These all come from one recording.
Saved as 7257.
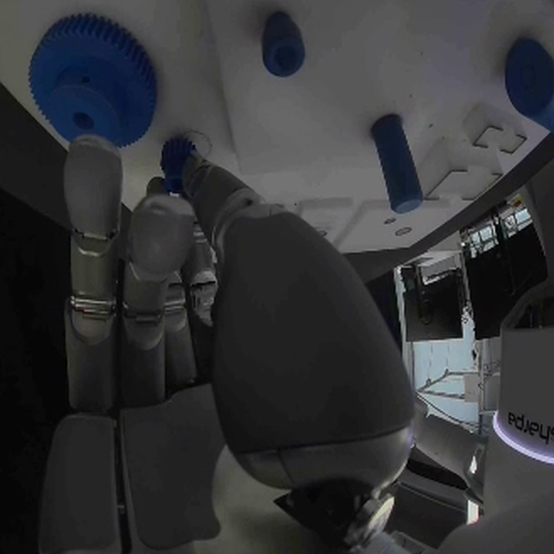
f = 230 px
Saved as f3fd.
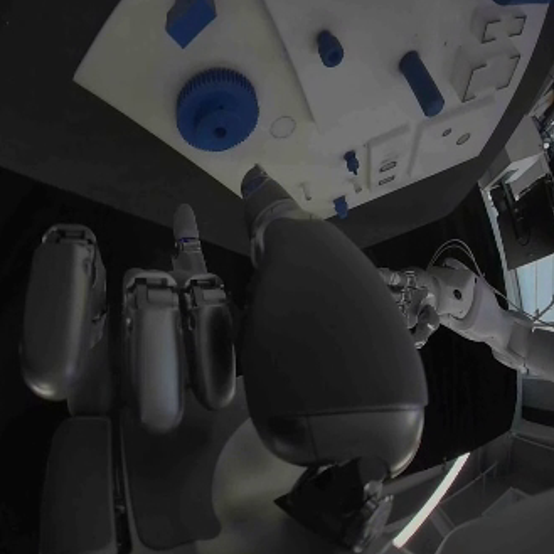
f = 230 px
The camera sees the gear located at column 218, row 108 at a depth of 12.1 centimeters.
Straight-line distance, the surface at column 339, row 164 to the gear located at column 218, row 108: 17.6 centimeters.
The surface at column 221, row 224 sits 33.3 centimeters from the camera.
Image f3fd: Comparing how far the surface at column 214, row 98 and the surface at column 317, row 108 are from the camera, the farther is the surface at column 317, row 108.
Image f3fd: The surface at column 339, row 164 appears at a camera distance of 25.5 centimeters.
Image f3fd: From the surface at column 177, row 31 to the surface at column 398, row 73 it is 15.2 centimeters.
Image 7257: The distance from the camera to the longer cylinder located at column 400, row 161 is 9.4 centimeters.
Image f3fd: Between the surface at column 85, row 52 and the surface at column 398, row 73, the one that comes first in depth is the surface at column 85, row 52.
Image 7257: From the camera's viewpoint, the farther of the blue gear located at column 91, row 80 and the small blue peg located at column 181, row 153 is the small blue peg.
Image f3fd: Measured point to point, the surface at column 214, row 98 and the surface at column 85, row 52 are 8.9 centimeters apart.
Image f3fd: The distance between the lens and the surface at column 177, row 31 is 6.8 centimeters.
